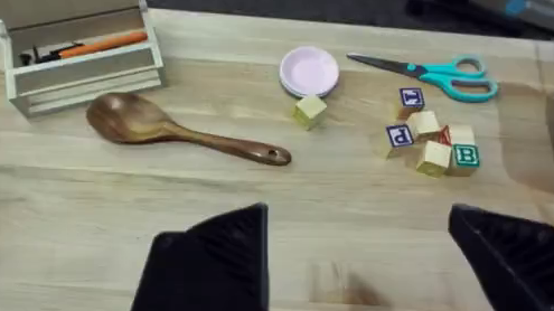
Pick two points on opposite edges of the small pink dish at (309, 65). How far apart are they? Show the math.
Physical size ≈ 8.0 cm
Edges: (280, 72), (338, 72)
Size in the image = 338 − 280 = 58 px
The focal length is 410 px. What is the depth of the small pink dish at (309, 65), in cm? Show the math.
Depth = focal length × physical size / size in the image = 410 × 8.0 / 58 = 56.6 cm
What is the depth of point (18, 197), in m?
0.478
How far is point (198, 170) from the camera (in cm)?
50.4
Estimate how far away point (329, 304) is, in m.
0.447
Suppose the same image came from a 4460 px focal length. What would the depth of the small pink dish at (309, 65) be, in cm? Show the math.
Depth = focal length × physical size / size in the image = 4460 × 8.0 / 58 = 615.2 cm
